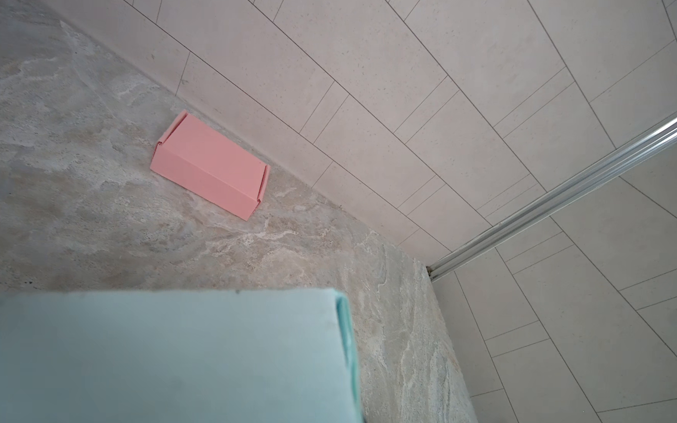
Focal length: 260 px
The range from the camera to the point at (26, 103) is 27.9 centimeters.
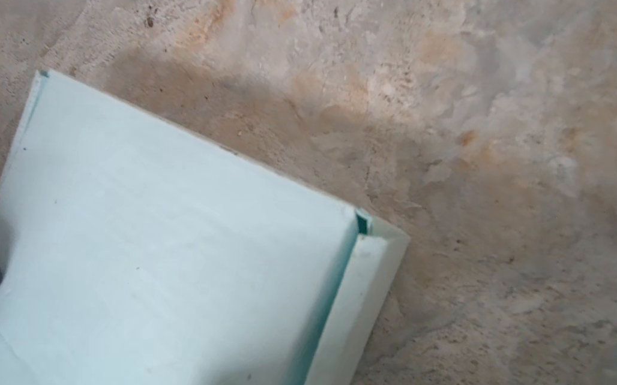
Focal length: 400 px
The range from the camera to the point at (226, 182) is 11.1 centimeters.
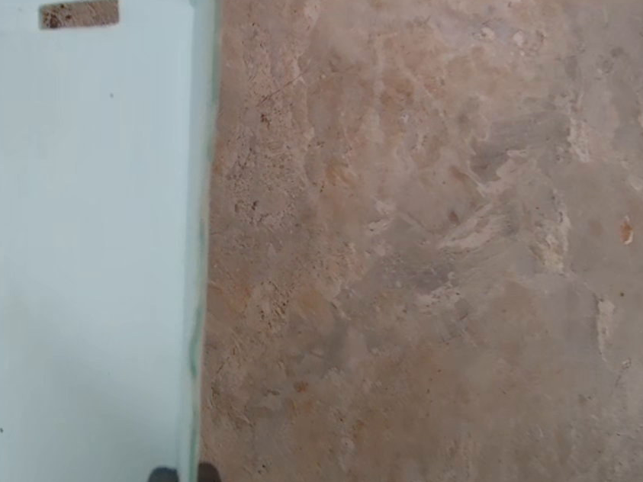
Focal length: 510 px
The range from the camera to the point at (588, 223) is 27.2 centimeters.
